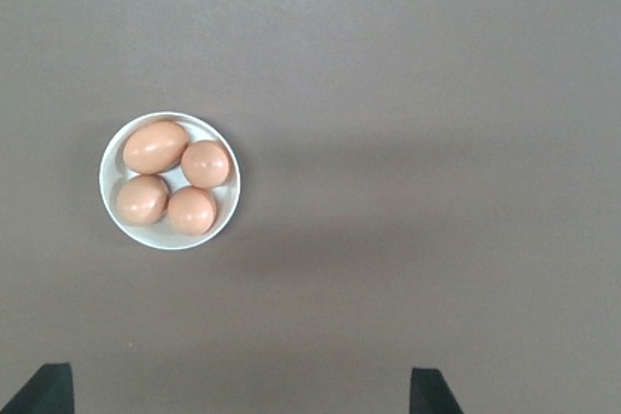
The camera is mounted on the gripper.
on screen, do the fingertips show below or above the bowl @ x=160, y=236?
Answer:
below
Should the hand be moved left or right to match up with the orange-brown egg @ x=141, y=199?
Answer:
left
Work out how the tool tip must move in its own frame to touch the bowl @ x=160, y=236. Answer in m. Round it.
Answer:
left 0.09 metres / down 0.04 metres / forward 0.33 metres
